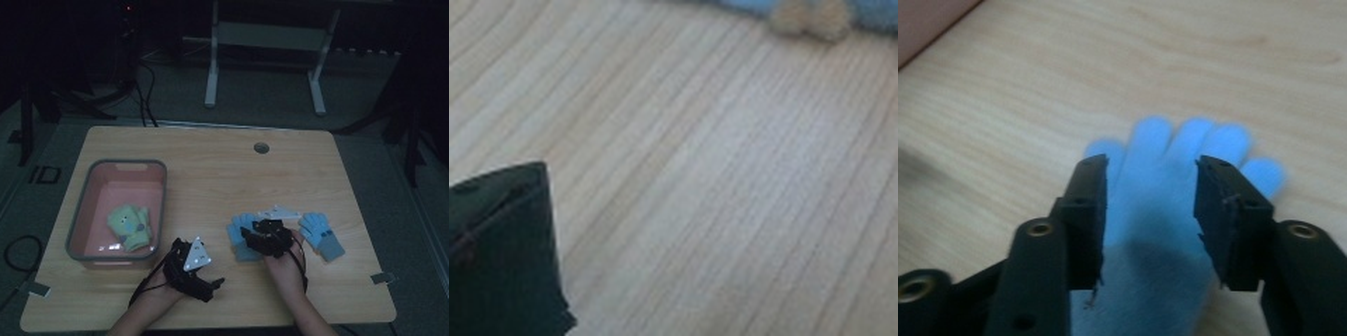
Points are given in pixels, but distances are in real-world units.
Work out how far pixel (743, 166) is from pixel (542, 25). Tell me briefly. 0.068 m
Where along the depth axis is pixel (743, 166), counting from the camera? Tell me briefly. It's about 0.137 m away.
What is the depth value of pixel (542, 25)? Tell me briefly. Roughly 0.173 m from the viewpoint.
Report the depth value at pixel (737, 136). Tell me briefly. The camera is 0.142 m from pixel (737, 136).
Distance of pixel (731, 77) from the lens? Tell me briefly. Depth: 0.151 m.
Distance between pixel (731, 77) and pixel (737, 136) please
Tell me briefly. 0.016 m
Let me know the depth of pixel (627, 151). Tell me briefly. I'd estimate 0.146 m.
